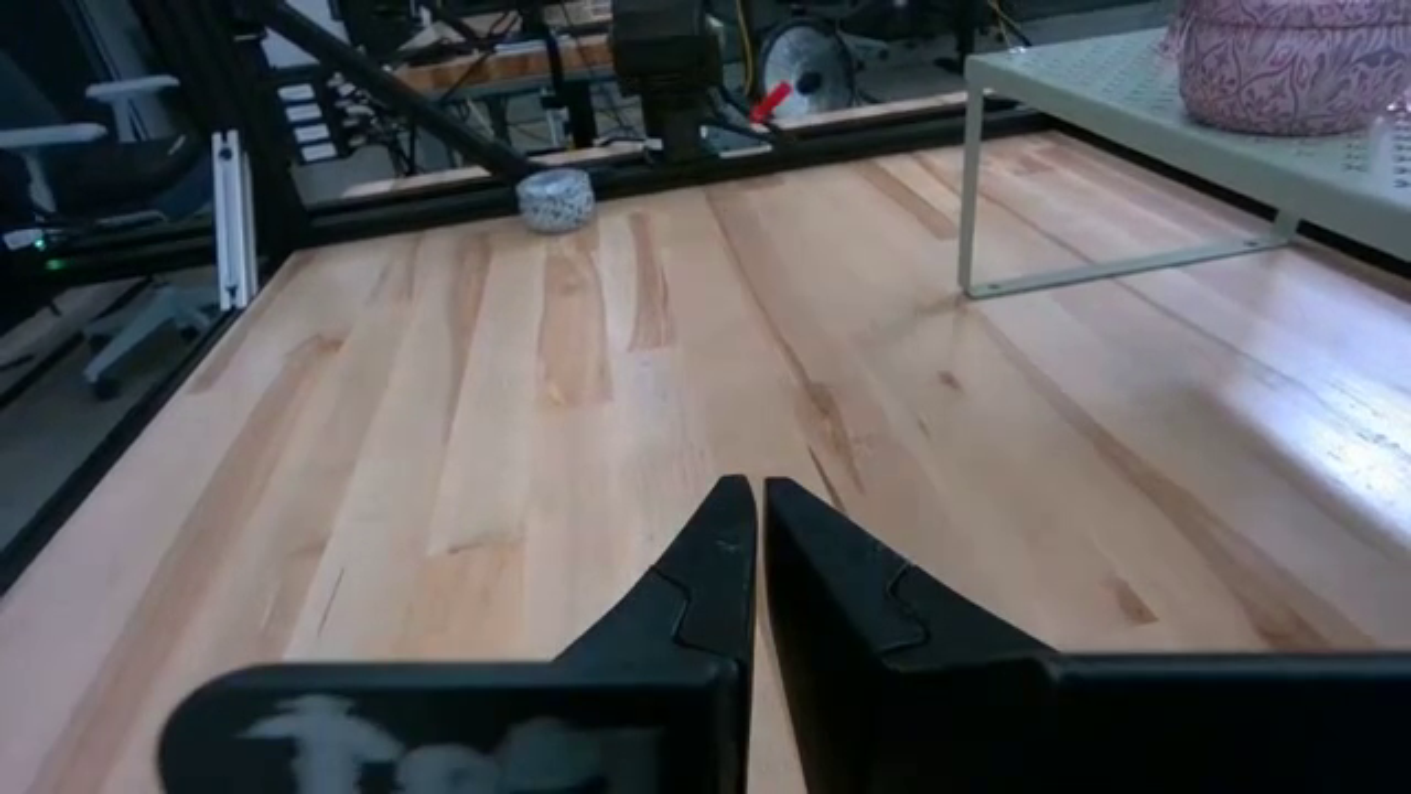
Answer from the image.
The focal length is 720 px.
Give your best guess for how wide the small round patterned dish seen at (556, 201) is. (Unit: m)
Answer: Something like 0.060 meters.
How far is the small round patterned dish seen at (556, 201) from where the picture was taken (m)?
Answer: Approximately 0.589 meters.
